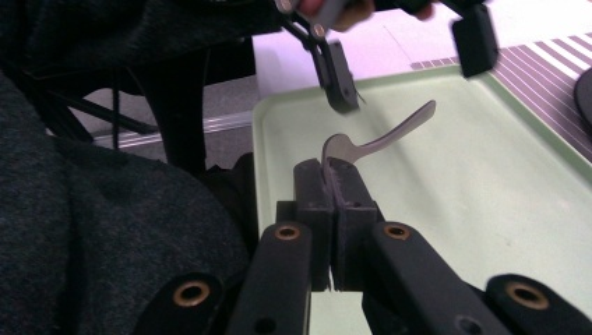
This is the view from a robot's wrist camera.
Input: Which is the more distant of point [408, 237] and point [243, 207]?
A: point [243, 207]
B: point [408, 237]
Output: A
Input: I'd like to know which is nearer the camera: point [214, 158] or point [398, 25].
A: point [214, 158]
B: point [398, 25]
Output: B
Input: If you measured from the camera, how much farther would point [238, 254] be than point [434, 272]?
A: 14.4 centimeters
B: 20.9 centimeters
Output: B
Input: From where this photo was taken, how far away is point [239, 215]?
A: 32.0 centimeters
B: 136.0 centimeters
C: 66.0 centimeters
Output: A
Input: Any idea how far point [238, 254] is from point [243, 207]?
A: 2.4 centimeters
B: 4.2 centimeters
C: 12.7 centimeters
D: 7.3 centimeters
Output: D
